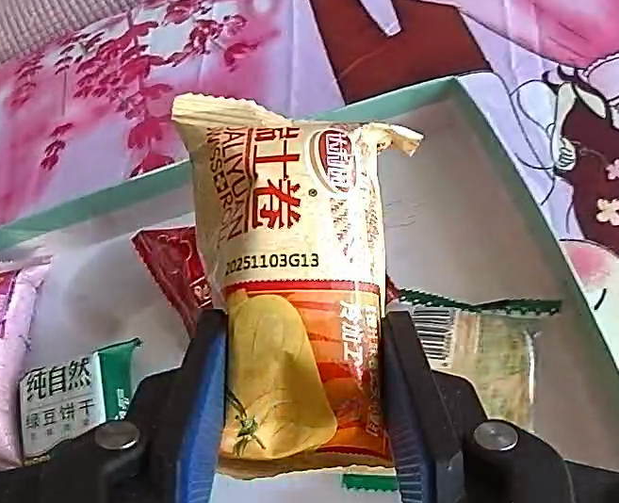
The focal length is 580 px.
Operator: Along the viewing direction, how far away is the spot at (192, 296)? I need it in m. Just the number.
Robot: 0.212
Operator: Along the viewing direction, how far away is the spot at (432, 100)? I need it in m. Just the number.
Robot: 0.248
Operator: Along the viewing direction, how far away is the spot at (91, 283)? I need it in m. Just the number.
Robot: 0.264
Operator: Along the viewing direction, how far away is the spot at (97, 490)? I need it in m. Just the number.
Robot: 0.068
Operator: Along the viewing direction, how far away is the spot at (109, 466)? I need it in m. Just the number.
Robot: 0.073
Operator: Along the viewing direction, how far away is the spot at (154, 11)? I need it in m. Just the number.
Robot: 0.354
